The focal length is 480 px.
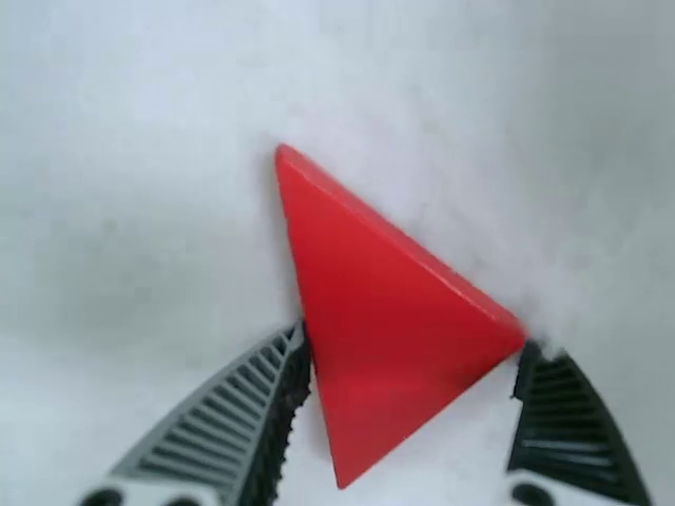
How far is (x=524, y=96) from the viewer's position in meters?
0.10

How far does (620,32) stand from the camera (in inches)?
3.58

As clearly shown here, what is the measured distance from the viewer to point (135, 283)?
114mm

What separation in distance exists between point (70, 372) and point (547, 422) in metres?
0.12

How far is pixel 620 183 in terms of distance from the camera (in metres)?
0.10

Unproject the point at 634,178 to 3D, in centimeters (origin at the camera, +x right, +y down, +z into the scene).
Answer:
(6.4, -1.6, 10.3)

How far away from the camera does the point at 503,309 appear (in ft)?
0.38

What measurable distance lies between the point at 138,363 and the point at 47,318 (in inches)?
0.96

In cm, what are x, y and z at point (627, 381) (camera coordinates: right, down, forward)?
(7.7, 3.4, 12.7)

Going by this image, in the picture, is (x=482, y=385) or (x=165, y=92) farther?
(x=482, y=385)

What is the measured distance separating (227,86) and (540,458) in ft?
0.30

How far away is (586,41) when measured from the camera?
92 mm

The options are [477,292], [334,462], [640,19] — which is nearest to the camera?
[640,19]

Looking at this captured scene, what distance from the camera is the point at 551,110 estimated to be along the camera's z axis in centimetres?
9.7

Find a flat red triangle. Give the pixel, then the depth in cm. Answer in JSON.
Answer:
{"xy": [380, 317], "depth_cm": 11.1}

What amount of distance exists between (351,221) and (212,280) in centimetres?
3.8

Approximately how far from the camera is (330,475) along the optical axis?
5.70 inches

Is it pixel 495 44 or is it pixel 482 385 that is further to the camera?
pixel 482 385
